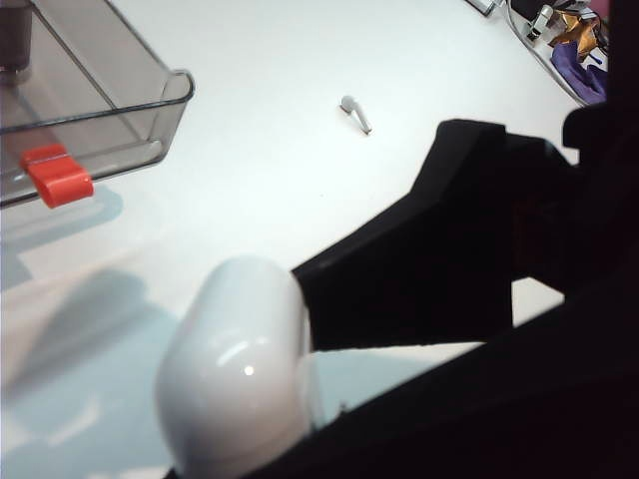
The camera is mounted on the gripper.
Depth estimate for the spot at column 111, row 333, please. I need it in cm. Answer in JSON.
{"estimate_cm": 21.2}
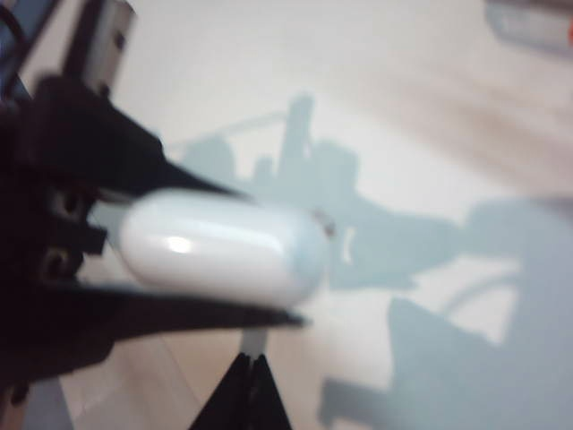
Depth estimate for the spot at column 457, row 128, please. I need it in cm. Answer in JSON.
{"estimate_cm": 20.2}
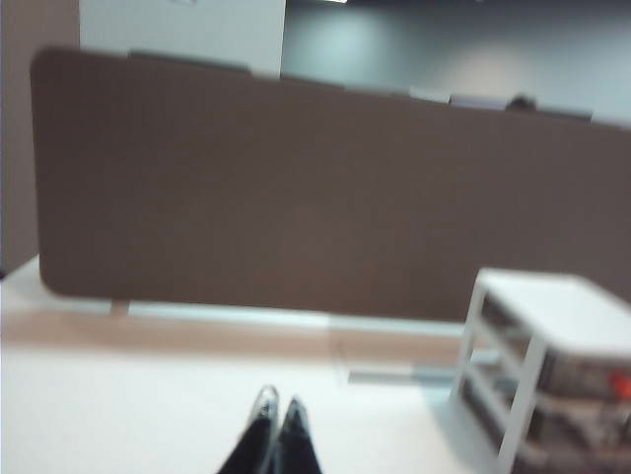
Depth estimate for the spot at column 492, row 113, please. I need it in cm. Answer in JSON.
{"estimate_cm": 56.8}
